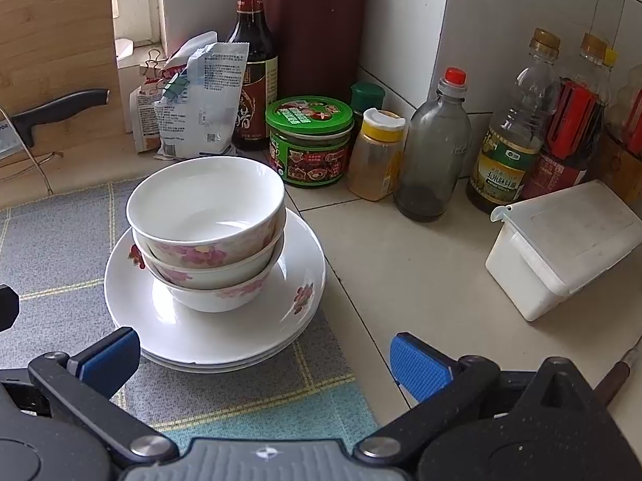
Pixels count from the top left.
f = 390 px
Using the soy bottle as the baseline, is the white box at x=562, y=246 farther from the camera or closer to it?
closer
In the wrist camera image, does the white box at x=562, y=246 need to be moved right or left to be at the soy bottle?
left
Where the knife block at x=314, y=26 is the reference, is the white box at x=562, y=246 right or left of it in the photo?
right
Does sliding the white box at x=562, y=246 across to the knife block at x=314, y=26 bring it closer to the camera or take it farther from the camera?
farther
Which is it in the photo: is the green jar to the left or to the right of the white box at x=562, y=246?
left
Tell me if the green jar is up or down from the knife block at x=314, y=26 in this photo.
down
